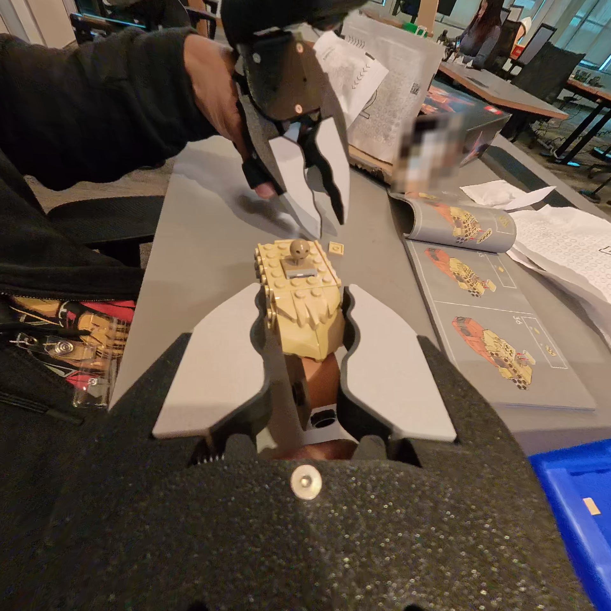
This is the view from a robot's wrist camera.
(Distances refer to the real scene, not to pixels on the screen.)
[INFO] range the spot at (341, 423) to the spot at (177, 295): 0.173 m
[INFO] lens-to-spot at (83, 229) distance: 0.339 m
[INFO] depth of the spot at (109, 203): 0.374 m
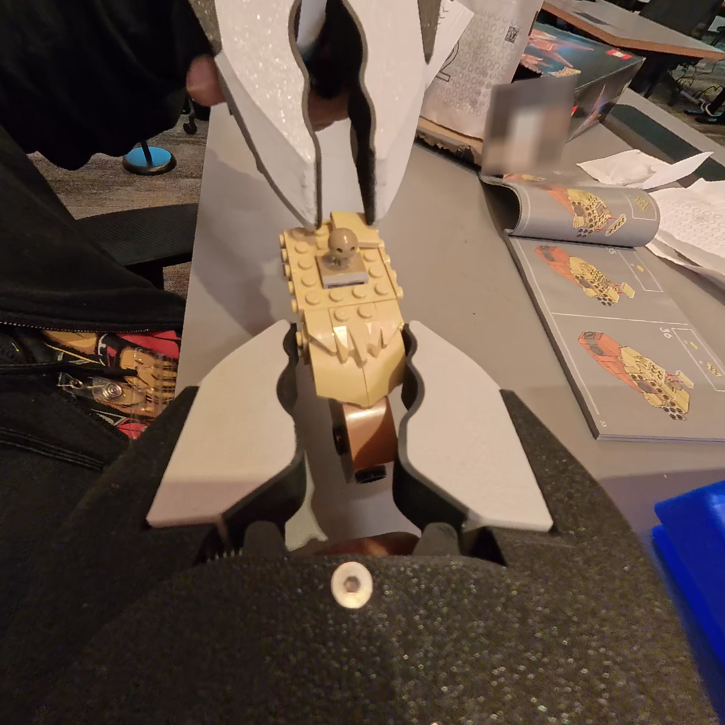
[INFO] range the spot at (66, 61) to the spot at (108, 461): 0.249 m
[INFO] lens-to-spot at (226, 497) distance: 0.065 m
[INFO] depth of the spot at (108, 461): 0.168 m
